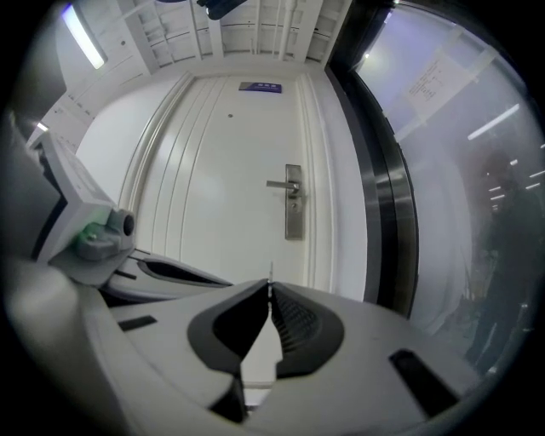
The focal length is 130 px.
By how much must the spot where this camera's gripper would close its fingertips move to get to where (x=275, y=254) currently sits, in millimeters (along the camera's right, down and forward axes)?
(18, 98, 388)

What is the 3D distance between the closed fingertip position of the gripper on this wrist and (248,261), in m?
0.401

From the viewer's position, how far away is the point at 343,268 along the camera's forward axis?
1.561 ft

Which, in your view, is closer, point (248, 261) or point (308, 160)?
point (248, 261)

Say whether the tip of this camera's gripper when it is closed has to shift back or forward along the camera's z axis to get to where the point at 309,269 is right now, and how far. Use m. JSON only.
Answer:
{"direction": "forward", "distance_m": 0.362}

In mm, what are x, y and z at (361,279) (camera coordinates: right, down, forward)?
(402, 289, 479)

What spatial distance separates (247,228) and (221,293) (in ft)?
1.396

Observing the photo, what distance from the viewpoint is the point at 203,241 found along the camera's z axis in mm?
471

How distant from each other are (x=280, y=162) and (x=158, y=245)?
0.659m

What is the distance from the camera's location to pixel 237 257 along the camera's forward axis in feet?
1.562

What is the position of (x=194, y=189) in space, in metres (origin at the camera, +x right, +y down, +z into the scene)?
(-0.336, -0.115, 0.499)

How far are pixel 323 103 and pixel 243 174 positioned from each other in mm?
698

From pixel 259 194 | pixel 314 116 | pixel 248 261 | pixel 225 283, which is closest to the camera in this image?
pixel 225 283

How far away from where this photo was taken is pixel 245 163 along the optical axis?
54.1 cm

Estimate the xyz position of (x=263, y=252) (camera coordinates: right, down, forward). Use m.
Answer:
(-0.035, 0.143, 0.491)

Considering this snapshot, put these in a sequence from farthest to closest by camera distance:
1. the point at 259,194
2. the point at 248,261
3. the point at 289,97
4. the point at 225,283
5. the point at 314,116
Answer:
the point at 289,97, the point at 314,116, the point at 259,194, the point at 248,261, the point at 225,283

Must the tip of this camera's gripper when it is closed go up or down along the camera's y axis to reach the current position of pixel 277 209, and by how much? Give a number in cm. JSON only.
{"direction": "up", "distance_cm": 8.2}

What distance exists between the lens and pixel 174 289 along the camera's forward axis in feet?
0.210

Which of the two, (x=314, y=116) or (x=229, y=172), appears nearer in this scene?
(x=229, y=172)

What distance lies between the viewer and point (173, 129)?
535 mm

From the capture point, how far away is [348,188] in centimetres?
54.0

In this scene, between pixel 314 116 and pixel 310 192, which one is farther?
pixel 314 116

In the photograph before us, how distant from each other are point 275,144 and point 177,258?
2.206ft

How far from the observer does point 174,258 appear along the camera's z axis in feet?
1.458

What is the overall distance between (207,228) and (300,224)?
0.374 metres

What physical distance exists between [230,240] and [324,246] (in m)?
0.369

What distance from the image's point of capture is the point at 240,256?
47.8cm
